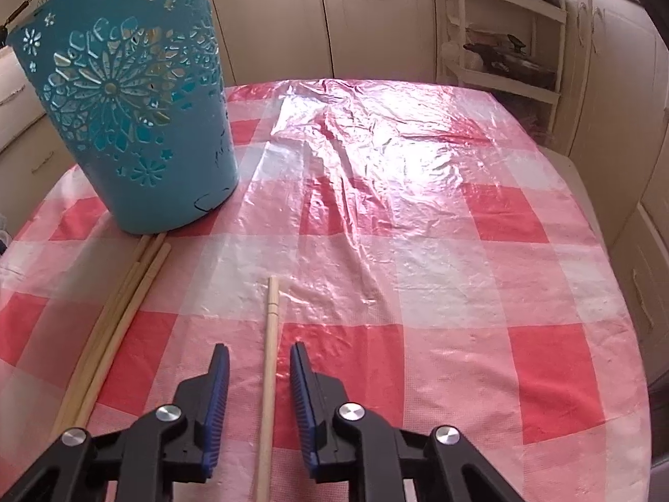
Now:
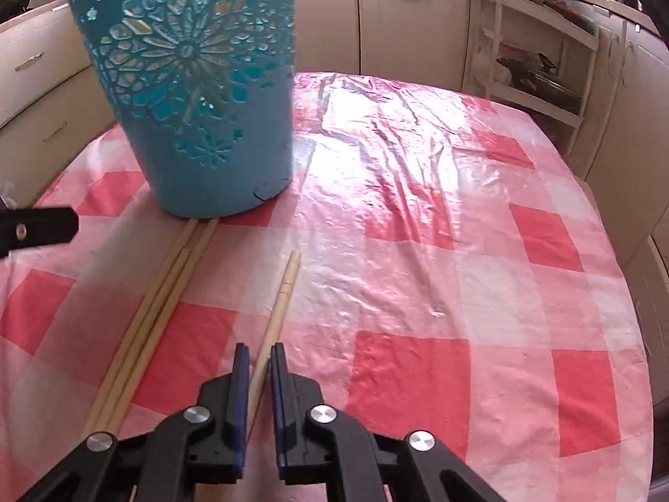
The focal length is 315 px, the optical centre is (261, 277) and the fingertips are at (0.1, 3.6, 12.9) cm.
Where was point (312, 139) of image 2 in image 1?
[260, 148]
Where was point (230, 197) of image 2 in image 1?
[174, 211]
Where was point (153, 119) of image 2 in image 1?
[95, 150]
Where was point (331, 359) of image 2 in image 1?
[258, 351]
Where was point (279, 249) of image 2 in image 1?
[218, 254]
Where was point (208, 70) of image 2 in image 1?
[130, 101]
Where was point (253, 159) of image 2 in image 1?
[188, 174]
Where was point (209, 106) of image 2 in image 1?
[137, 132]
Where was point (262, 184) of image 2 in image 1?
[201, 196]
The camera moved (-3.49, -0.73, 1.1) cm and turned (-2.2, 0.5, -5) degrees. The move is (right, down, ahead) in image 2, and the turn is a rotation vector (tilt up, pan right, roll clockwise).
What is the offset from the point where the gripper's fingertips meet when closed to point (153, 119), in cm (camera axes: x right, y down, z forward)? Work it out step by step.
Same point in image 1: (95, 150)
Lens distortion: too large to triangulate
Depth by eye ≈ 13.3 cm
Right of the camera ≈ -5.2 cm
Down from the camera ≈ -7.7 cm
Offset = (right, down, depth) - fingertips = (-5.2, -7.7, 13.3) - (0.1, 3.6, 12.9) = (-5.3, -11.3, 0.4) cm
If I closed now, would that point be between the fingertips? no
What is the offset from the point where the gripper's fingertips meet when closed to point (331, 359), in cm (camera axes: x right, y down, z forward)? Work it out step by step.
Same point in image 1: (258, 351)
Lens distortion: small
With the camera's turn undone = (258, 351) rotated by (2.2, -0.5, 5) degrees = (249, 338)
Shift in x = 249 - 331 = -82 px
Pixels from centre = 249 - 261 = -12 px
Depth = (focal length * move right - pixels from centre * move ahead) / shift = (315 * (-3.49) - (-12) * 1.1) / (-82) = (-1099.35 - (-13.2)) / (-82) = -1086.15 / (-82) = 13.2 cm
Right of the camera ≈ 3.1 cm
Down from the camera ≈ 3.6 cm
Offset = (right, down, depth) - fingertips = (3.1, 3.6, 13.2) - (0.1, 3.6, 12.9) = (3.0, 0.0, 0.3) cm
If I closed now, would that point be between the fingertips? maybe
